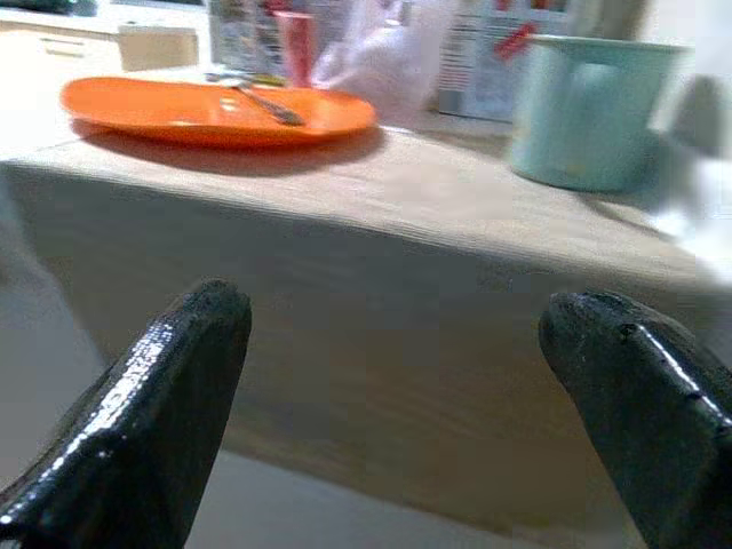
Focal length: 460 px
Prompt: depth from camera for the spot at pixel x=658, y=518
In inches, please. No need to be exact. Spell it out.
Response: three inches

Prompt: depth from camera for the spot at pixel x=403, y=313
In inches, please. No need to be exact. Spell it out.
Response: eight inches

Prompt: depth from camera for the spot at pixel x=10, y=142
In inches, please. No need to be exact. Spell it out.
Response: eleven inches

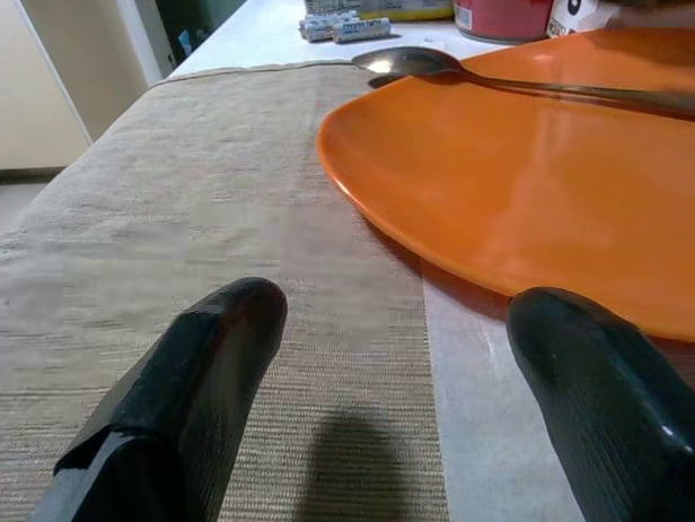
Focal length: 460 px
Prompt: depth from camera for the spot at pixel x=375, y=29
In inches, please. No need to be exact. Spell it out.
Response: fourteen inches

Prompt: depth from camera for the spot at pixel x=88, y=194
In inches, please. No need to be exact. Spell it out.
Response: eight inches

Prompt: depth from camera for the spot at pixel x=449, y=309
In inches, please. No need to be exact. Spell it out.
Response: five inches

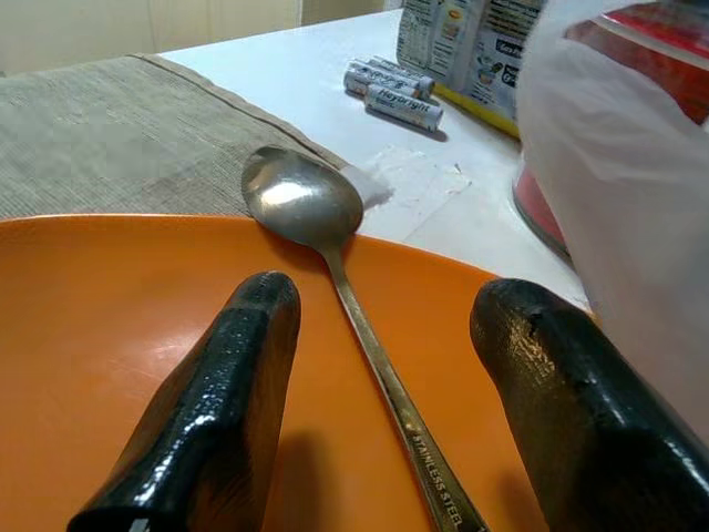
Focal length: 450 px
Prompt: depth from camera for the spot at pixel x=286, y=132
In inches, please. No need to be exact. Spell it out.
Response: nine inches

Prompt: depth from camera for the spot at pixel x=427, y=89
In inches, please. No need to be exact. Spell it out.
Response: eleven inches

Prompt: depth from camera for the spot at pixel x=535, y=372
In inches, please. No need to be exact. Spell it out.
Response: three inches

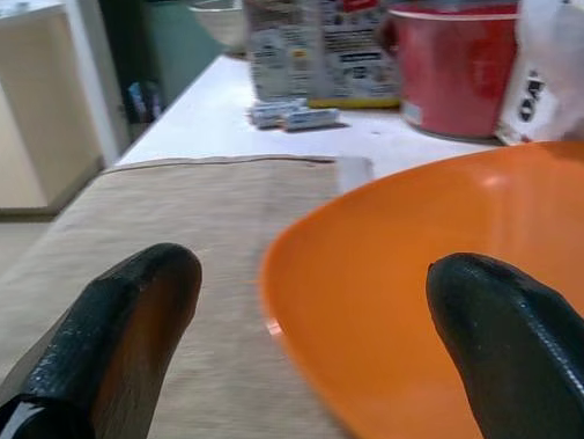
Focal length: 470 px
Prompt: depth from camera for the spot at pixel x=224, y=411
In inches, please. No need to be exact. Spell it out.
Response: six inches

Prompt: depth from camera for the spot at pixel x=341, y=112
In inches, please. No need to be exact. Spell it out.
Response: sixteen inches

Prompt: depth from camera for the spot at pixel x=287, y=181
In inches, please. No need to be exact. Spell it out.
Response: twelve inches

